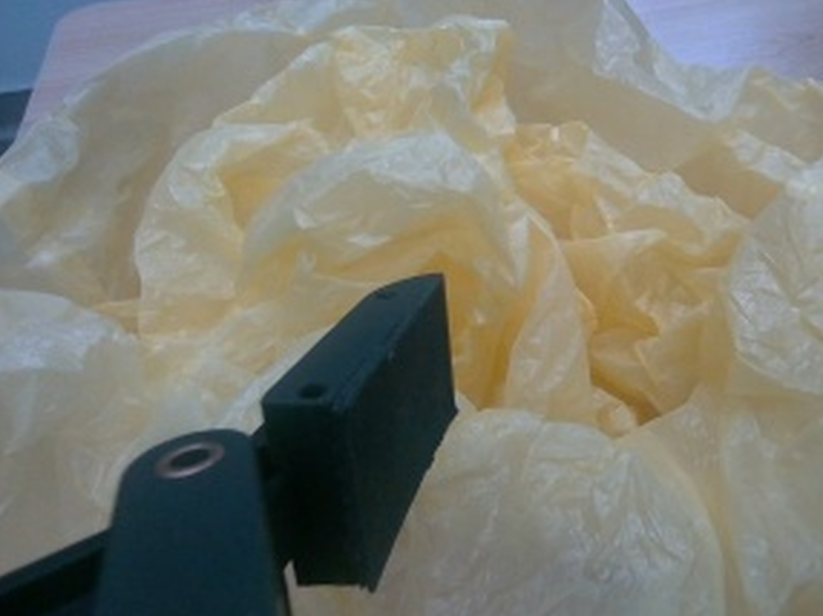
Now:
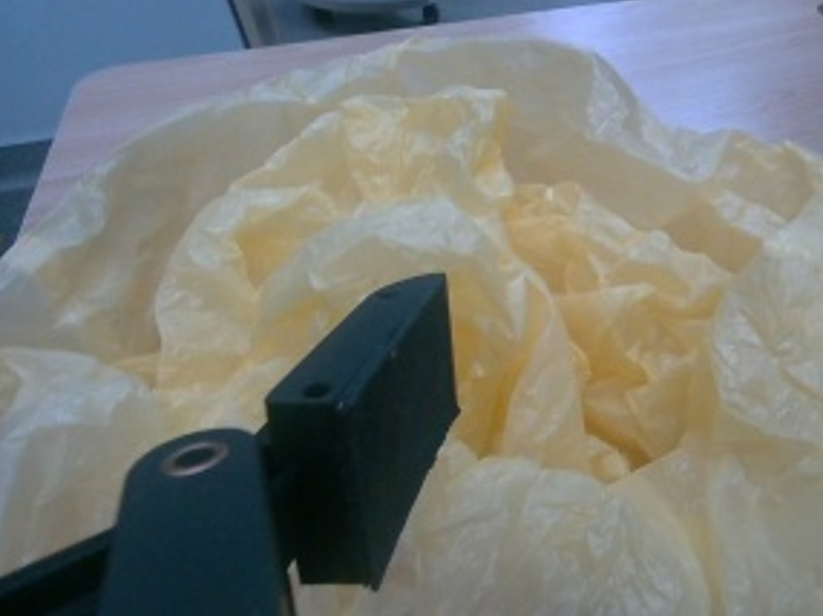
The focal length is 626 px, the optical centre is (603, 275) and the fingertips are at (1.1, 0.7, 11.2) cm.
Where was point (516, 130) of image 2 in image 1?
[520, 68]
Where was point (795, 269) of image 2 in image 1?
[821, 211]
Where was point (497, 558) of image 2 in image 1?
[496, 514]
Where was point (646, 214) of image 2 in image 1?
[657, 155]
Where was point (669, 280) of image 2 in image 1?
[681, 226]
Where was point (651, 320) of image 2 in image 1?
[662, 268]
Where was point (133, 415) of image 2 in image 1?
[109, 360]
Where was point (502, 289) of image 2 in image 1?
[503, 231]
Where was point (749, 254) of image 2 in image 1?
[768, 199]
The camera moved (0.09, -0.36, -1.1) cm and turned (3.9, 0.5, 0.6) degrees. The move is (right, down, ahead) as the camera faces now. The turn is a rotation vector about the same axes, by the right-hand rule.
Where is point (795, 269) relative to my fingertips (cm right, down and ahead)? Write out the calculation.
In image 1: (821, 211)
Lens distortion: small, but there's too little parallax to triangulate reliably
Depth by eye ~ 15.5 cm
Right of the camera = (x - centre x) * depth / focal length = (795 - 603) * 15.5 / 626 = 4.8 cm
Down from the camera = (y - centre y) * depth / focal length = (269 - 275) * 15.5 / 626 = -0.1 cm
Offset = (right, down, depth) - fingertips = (4.8, -0.1, 15.5) - (1.1, 0.7, 11.2) = (3.7, -0.8, 4.3) cm
If I closed now, would that point be between the fingertips? no
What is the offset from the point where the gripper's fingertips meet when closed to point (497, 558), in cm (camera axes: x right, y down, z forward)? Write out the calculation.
In image 1: (496, 514)
Lens distortion: small
Without the rotation = (496, 514) rotated by (-3.9, -0.5, -0.6) degrees = (490, 566)
Shift in y = 566 - 558 = 8 px, too small to triangulate
Depth by eye ~ 12.1 cm
Right of the camera = (x - centre x) * depth / focal length = (497 - 603) * 12.1 / 626 = -2.0 cm
Down from the camera = (y - centre y) * depth / focal length = (558 - 275) * 12.1 / 626 = 5.5 cm
Offset = (right, down, depth) - fingertips = (-2.0, 5.5, 12.1) - (1.1, 0.7, 11.2) = (-3.1, 4.8, 0.9) cm
If I closed now, would that point be between the fingertips? no
